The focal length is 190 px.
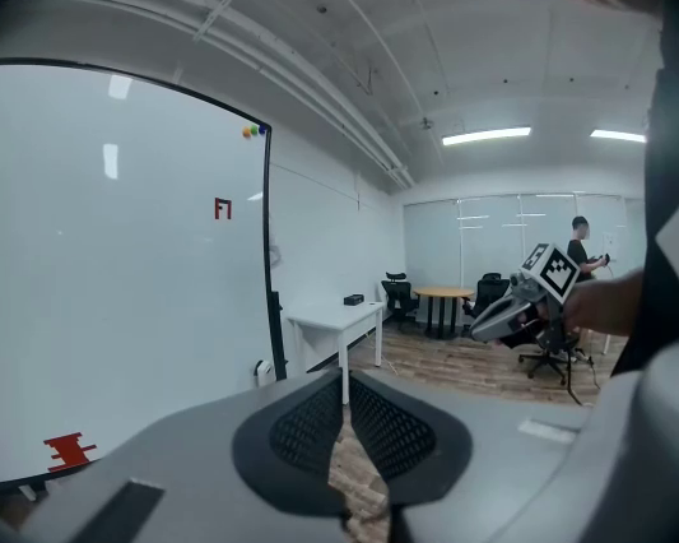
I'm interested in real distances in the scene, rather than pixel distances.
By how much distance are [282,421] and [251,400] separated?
19 mm

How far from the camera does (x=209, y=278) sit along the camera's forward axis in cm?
43.8

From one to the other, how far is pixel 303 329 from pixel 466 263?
310.0cm

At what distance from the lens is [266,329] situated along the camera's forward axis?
1.918ft

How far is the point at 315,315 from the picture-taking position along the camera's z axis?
177.8cm

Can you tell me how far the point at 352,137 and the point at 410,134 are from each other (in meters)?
1.662

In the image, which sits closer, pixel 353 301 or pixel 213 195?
pixel 213 195

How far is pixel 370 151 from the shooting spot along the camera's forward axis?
8.011 ft

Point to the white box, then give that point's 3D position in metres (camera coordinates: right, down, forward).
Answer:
(264, 370), at (-0.218, 0.287, 0.501)

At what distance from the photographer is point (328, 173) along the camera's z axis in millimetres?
2324

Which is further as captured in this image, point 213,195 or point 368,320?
point 368,320

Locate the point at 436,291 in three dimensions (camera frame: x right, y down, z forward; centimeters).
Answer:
(162.1, 32.7, 302.1)

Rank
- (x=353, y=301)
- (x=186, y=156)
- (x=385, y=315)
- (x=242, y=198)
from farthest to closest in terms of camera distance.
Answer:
1. (x=385, y=315)
2. (x=353, y=301)
3. (x=242, y=198)
4. (x=186, y=156)

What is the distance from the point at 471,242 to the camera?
10.299 ft

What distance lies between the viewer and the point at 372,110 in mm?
2334

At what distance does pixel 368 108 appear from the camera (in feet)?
7.597

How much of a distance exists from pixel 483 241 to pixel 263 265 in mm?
3809

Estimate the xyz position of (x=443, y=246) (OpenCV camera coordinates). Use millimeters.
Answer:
(1991, -481, 3409)
